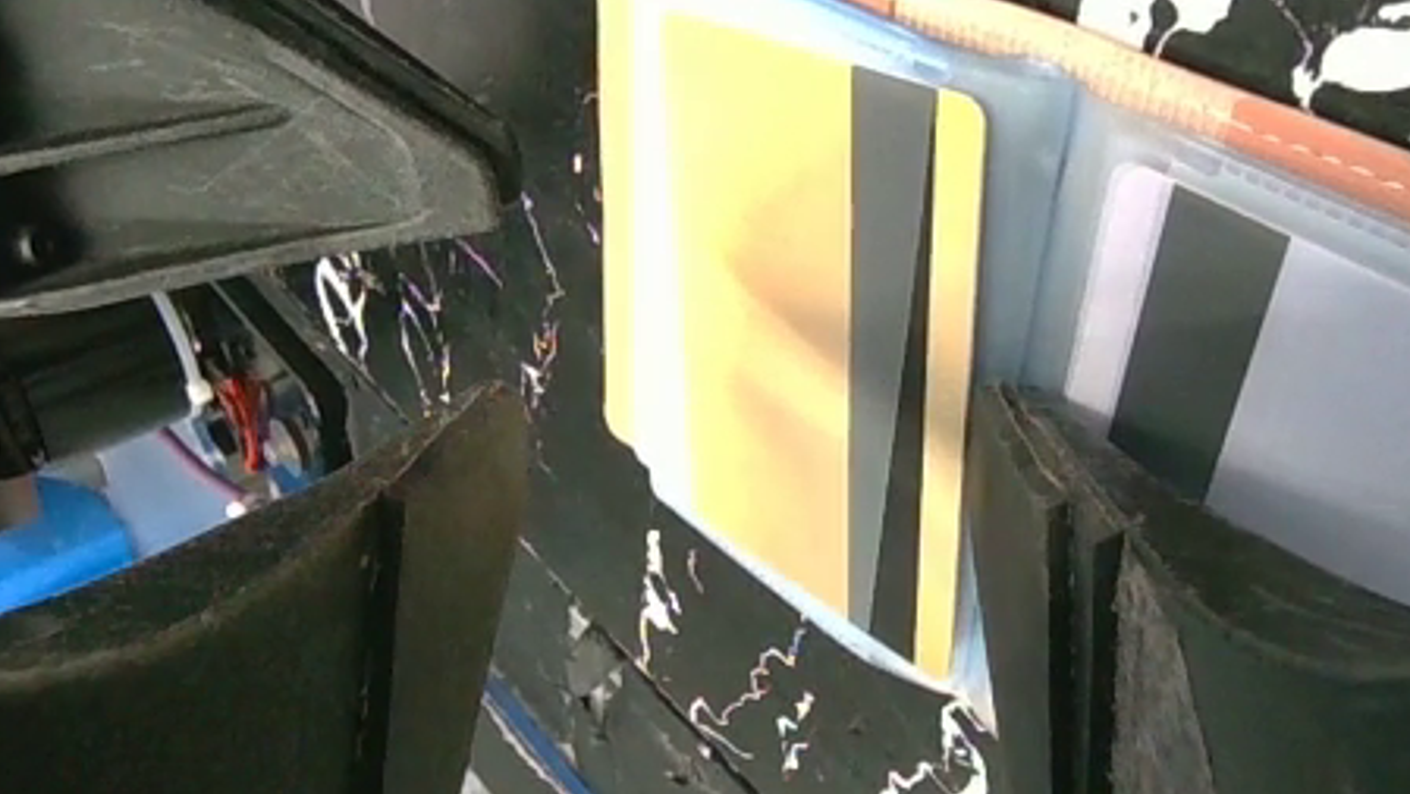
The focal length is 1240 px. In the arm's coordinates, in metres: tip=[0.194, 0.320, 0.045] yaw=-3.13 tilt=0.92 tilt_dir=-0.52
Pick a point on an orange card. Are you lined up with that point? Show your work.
Orange card: at (764, 318)
Going straight down, the gripper lands at: (853, 353)
Gap right in the picture: about -0.017 m
Gap up in the picture: about -0.002 m
Picture right, in the arm's axes = (cos(yaw), sin(yaw)) = (cos(-3.13), sin(-3.13)) = (-1.000, -0.012)
Picture up, in the arm's axes = (-sin(yaw), cos(yaw)) = (0.012, -1.000)
Move = gap right * picture right + gap up * picture up = -0.017 * (-1.000, -0.012) + (-0.002) * (0.012, -1.000) = (0.017, 0.002) m
New position = tip + move = (0.194, 0.320) + (0.017, 0.002) = (0.211, 0.322) m
Distance to move = sqrt(0.017^2 + 0.002^2) = 0.017 m
Lined up (within 0.02 m)? 0.017 < 0.02, so yes
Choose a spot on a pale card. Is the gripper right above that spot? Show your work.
Pale card: at (1408, 425)
Going straight down, the gripper lands at: (853, 353)
Gap right in the picture: about 0.065 m
Gap up in the picture: about 0.019 m, after correcting for the viewing angle (in raw pixels, the point is below the landing spot)
Picture right, in the arm's axes = (cos(yaw), sin(yaw)) = (cos(-3.13), sin(-3.13)) = (-1.000, -0.012)
Picture up, in the arm's axes = (-sin(yaw), cos(yaw)) = (0.012, -1.000)
Move = gap right * picture right + gap up * picture up = 0.065 * (-1.000, -0.012) + 0.019 * (0.012, -1.000) = (-0.065, -0.020) m
New position = tip + move = (0.194, 0.320) + (-0.065, -0.020) = (0.129, 0.300) m
Distance to move = sqrt((-0.065)^2 + (-0.020)^2) = 0.068 m
Lined up (within 0.02 m)? 0.068 >= 0.02, so no
